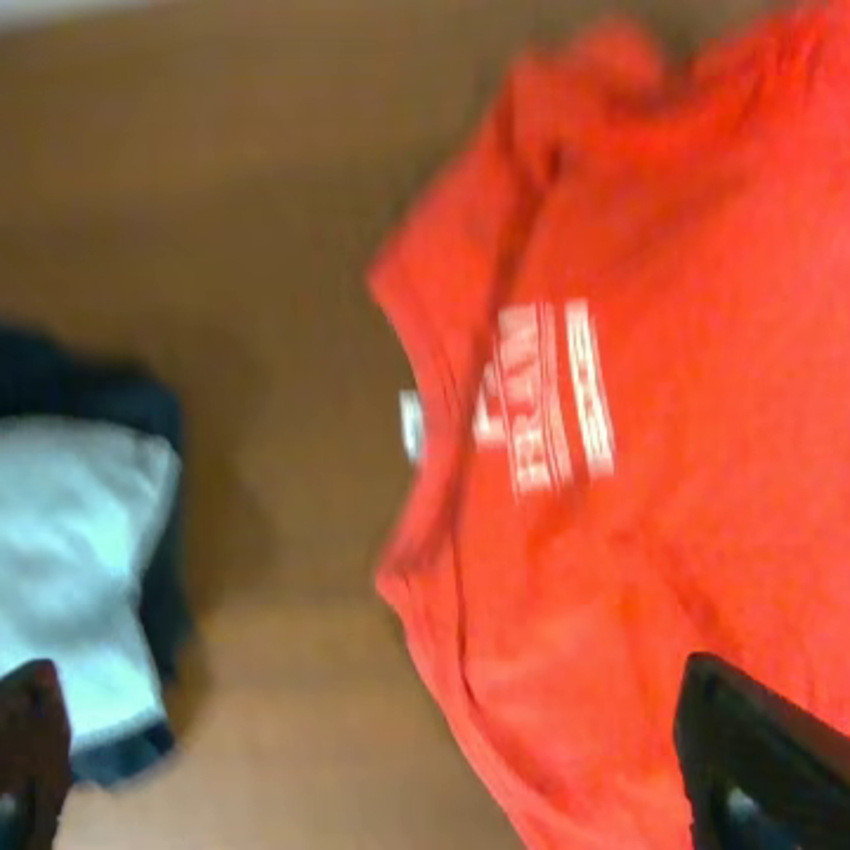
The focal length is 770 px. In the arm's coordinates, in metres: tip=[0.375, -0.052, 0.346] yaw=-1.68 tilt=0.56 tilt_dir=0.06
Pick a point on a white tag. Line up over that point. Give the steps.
White tag: at (409, 400)
Spot straight below the gripper: (440, 543)
Offset right in the image ≈ -0.019 m
Offset up in the image ≈ 0.085 m
Image right, in the arm's axes = (cos(yaw), sin(yaw)) = (cos(-1.68), sin(-1.68)) = (-0.109, -0.994)
Image up, in the arm's axes = (-sin(yaw), cos(yaw)) = (0.994, -0.109)
Move = offset right * image right + offset up * image up = -0.019 * (-0.109, -0.994) + 0.085 * (0.994, -0.109) = (0.087, 0.010) m
Target = tip + move = (0.375, -0.052) + (0.087, 0.010) = (0.462, -0.042) m
Distance to move = sqrt(0.087^2 + 0.010^2) = 0.088 m
Lined up before moving (within 0.02 m)? 0.088 >= 0.02, so no
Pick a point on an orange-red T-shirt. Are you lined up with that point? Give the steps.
Orange-red T-shirt: at (756, 270)
Spot straight below the gripper: (440, 543)
Offset right in the image ≈ 0.186 m
Offset up in the image ≈ 0.161 m
Image right, in the arm's axes = (cos(yaw), sin(yaw)) = (cos(-1.68), sin(-1.68)) = (-0.109, -0.994)
Image up, in the arm's axes = (-sin(yaw), cos(yaw)) = (0.994, -0.109)
Move = offset right * image right + offset up * image up = 0.186 * (-0.109, -0.994) + 0.161 * (0.994, -0.109) = (0.140, -0.202) m
Target = tip + move = (0.375, -0.052) + (0.140, -0.202) = (0.515, -0.254) m
Distance to move = sqrt(0.140^2 + (-0.202)^2) = 0.246 m
Lined up (within 0.02 m)? 0.246 >= 0.02, so no
